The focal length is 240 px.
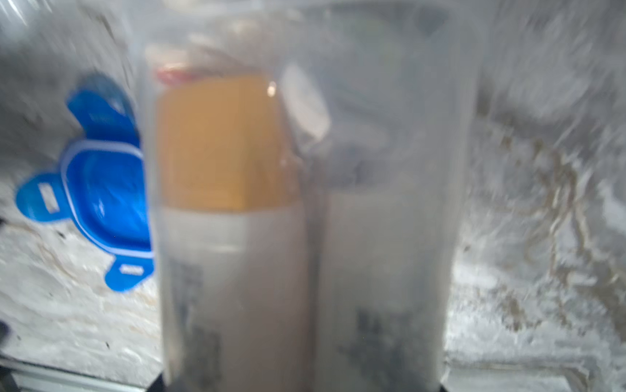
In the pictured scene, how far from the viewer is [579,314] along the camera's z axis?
0.555 feet

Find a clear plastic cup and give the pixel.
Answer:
(405,98)

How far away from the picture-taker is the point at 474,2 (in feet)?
0.378

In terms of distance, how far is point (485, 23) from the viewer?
0.118 meters

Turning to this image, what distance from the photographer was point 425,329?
17.6 centimetres

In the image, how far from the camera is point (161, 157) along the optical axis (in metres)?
0.143

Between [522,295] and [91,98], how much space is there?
0.952ft

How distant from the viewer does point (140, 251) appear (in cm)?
17.1

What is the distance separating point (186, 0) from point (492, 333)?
0.267m

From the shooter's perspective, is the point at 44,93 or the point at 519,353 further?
the point at 519,353

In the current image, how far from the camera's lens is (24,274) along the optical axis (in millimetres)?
187

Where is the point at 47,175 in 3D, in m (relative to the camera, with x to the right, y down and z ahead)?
(-0.180, -0.013, 0.154)

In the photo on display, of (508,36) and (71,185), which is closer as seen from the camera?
(508,36)

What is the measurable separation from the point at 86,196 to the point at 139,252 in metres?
0.049

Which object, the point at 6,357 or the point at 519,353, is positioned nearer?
the point at 519,353

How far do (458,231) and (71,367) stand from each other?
0.366 meters

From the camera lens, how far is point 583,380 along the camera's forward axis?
18.8 centimetres

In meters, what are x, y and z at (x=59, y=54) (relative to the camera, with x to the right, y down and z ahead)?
(-0.143, -0.074, 0.129)
